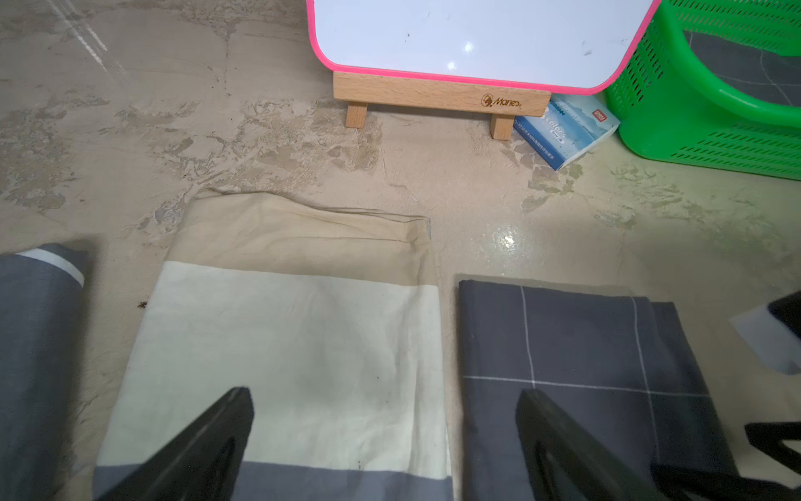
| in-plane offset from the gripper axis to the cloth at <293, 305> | left: 2.8 inches, down: 1.9 inches |
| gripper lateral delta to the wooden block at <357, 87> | left: 1.0 inches |
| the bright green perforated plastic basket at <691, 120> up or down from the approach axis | up |
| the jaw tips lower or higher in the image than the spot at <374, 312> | lower |
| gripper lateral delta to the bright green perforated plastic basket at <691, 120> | right: 11.0 inches |
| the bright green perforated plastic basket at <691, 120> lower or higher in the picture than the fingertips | higher |
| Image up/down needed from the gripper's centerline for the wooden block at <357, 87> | up |
